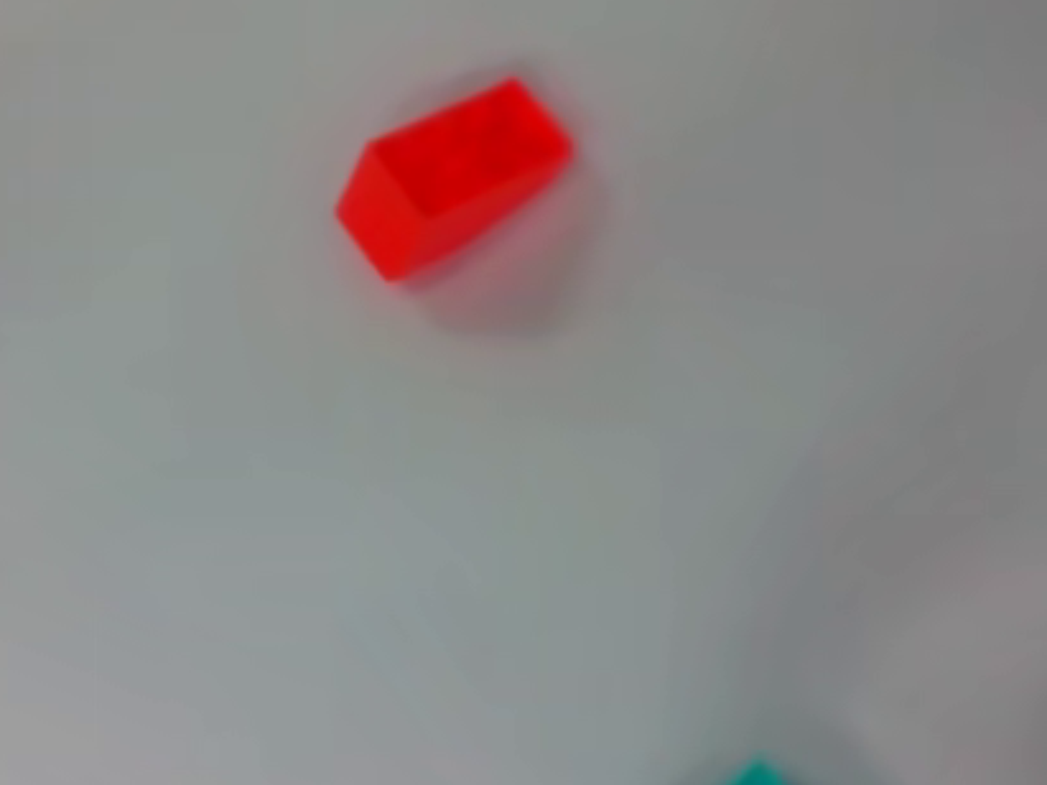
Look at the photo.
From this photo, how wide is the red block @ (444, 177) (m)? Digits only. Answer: 0.021
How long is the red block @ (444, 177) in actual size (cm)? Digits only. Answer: 3.7
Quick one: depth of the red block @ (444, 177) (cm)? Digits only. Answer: 23.6
